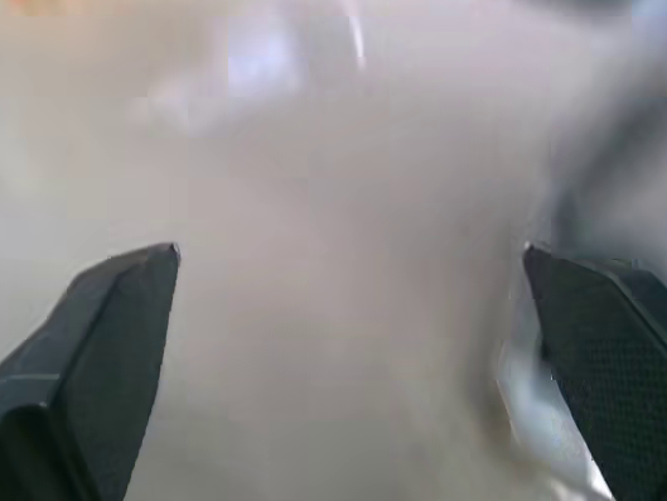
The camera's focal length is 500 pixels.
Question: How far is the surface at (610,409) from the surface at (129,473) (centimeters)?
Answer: 7.2 centimetres

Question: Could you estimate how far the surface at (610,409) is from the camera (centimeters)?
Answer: 7.5 centimetres

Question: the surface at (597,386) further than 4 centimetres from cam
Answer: yes

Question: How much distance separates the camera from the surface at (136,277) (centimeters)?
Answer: 7.7 centimetres

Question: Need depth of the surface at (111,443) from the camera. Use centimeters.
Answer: 6.7 centimetres

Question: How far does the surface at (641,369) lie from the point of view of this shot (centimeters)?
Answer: 6.8 centimetres

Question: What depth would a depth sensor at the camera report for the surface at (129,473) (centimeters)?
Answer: 7.3 centimetres

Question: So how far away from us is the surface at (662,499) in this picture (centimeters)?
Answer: 6.6 centimetres

